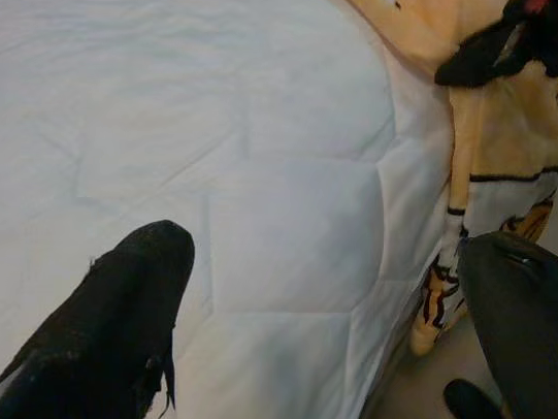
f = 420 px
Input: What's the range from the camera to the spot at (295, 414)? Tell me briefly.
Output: Around 25.2 centimetres.
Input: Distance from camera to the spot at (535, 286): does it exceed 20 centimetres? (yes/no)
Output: no
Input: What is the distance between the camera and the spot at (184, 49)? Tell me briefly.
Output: About 37.2 centimetres from the camera.
